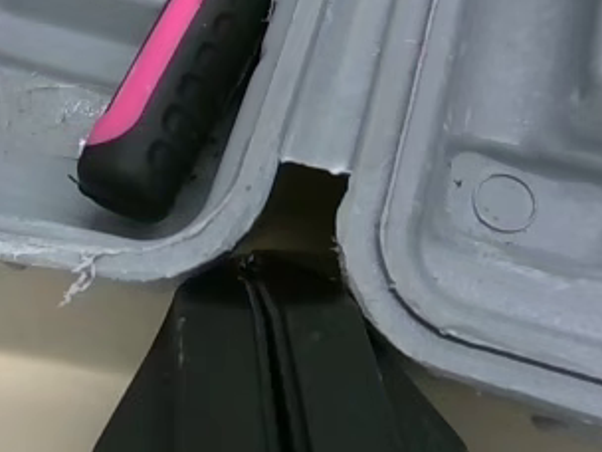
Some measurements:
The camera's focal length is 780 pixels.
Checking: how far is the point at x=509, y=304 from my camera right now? 8.3 centimetres
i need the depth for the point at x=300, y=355 7.1 centimetres
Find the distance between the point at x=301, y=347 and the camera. 7.3 centimetres
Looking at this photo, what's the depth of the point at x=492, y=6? 10.4 centimetres
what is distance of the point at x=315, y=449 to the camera 6.2 centimetres
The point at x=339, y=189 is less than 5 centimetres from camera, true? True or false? false
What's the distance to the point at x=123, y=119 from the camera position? 8.6 centimetres
